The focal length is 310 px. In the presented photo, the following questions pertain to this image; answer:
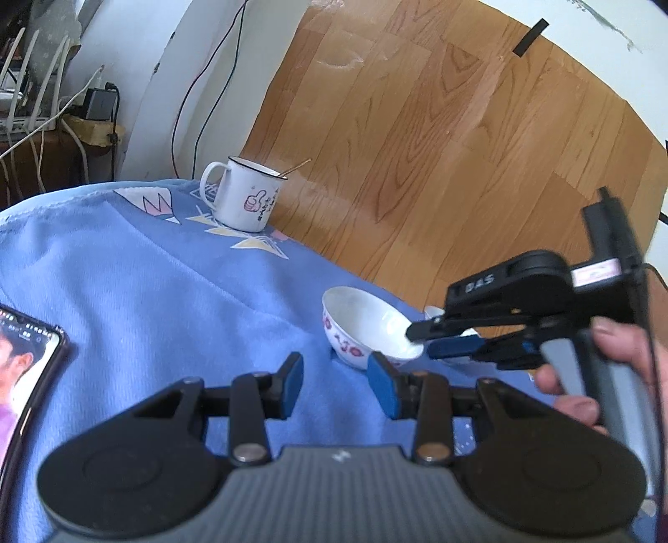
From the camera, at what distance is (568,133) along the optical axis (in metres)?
0.377

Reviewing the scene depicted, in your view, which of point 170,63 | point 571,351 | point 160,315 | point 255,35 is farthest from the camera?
point 255,35

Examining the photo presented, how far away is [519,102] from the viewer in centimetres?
38.7

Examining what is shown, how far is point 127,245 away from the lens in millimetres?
232

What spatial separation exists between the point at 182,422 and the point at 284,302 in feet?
0.700

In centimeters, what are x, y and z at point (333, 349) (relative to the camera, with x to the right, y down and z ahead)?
(-0.7, 5.3, 25.9)

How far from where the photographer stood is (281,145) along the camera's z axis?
509 millimetres

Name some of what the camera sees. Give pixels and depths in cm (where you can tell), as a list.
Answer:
- lit phone (25,368)
- white enamel mug (246,196): 38.7 cm

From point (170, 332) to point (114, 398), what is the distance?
0.068 metres

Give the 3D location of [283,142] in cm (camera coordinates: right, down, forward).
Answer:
(-10.3, -25.6, 50.7)

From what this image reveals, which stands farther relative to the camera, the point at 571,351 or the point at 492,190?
the point at 492,190

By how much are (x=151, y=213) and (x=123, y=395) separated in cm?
26.3

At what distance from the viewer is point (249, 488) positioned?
46 mm

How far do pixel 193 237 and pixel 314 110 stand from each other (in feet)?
1.045

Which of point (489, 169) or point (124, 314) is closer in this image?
point (124, 314)

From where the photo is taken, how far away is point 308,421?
0.571 feet

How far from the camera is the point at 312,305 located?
0.308m

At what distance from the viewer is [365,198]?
0.506 m
